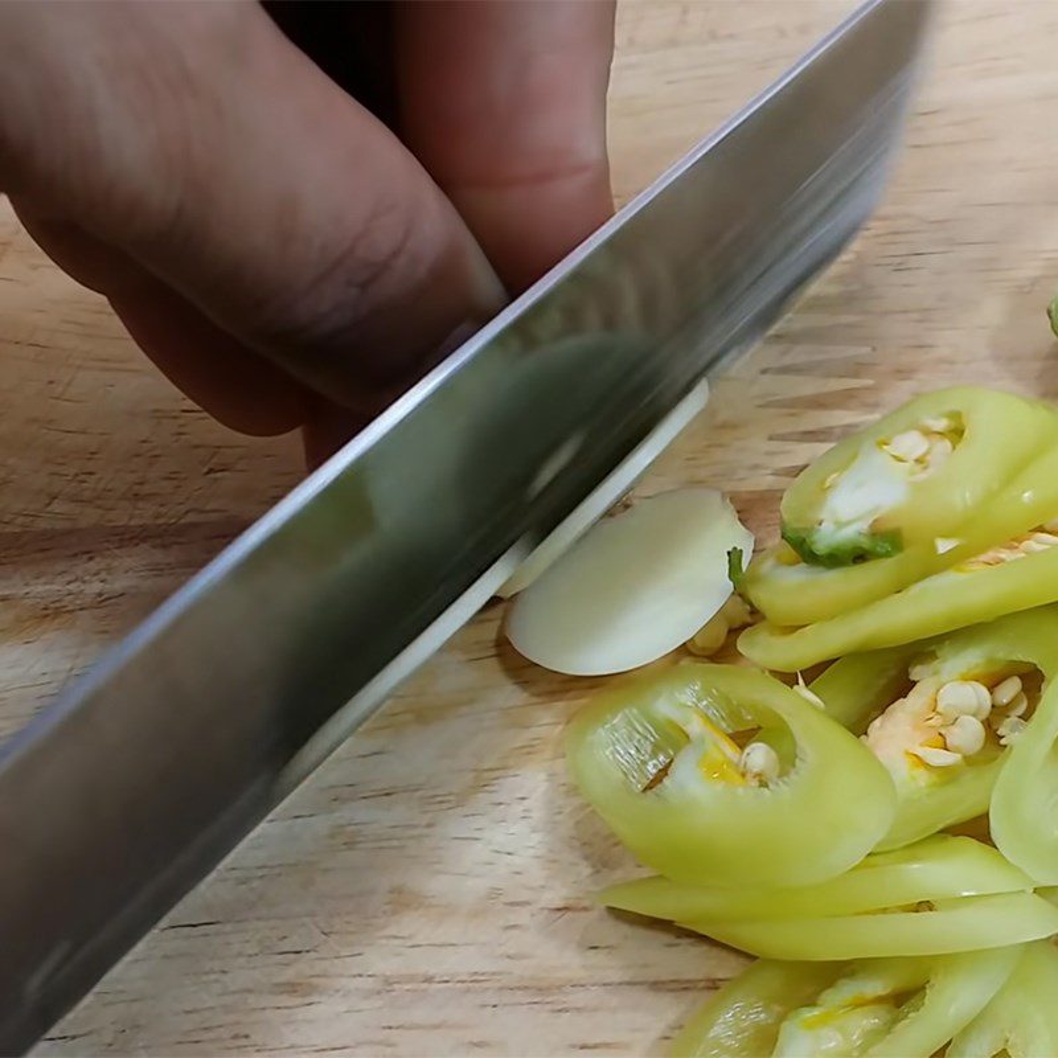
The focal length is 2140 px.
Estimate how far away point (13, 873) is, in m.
0.174
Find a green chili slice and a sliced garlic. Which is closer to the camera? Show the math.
Green chili slice: at (833, 894), depth ≈ 18.9 cm
Sliced garlic: at (631, 586), depth ≈ 21.1 cm
Depths: 18.9 < 21.1
Answer: green chili slice
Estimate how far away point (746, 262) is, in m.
0.212
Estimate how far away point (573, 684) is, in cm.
20.7
